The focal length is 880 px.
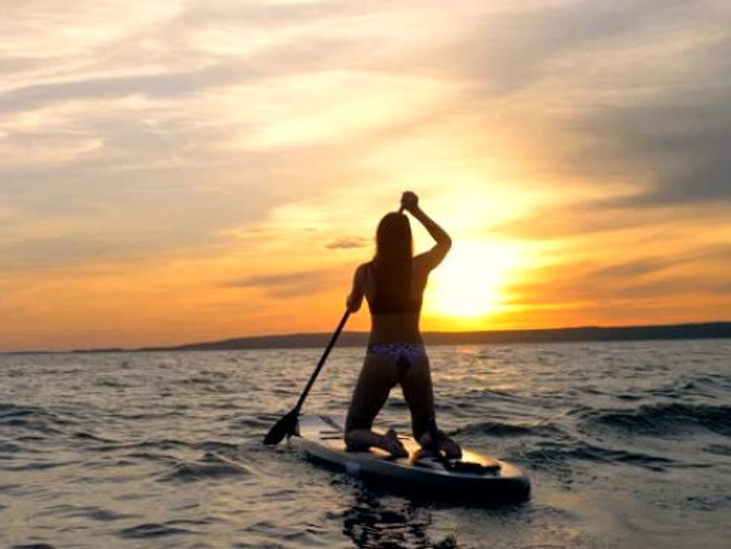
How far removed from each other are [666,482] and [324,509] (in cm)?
413

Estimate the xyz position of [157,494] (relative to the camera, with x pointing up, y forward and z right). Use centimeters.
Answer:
(-234, 938, -221)

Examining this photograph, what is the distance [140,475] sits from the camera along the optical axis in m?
10.6

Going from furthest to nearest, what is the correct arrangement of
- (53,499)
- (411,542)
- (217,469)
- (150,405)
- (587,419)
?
(150,405) → (587,419) → (217,469) → (53,499) → (411,542)

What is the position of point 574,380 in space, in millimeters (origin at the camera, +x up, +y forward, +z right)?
(-3900, 32556, 7744)

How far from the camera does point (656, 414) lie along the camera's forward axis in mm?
16589

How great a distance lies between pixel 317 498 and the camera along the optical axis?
8992mm

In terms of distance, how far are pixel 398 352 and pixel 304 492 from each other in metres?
1.79

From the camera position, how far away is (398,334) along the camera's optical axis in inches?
364

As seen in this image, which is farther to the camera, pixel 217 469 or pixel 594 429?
pixel 594 429

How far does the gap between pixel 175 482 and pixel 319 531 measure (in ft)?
10.1

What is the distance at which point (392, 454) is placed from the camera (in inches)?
376

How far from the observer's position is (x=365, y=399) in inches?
378

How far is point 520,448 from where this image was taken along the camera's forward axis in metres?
12.7

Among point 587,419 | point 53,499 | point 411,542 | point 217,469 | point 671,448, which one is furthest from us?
point 587,419

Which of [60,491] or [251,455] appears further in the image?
[251,455]

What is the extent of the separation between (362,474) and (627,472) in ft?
11.4

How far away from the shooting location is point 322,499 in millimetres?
8899

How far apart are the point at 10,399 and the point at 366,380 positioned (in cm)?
1818

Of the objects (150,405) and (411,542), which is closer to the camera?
(411,542)

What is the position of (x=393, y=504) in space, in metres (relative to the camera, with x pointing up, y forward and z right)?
(-2.21, 8.47, 0.27)

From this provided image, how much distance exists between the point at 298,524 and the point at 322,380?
96.4 feet

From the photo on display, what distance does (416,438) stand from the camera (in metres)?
9.63
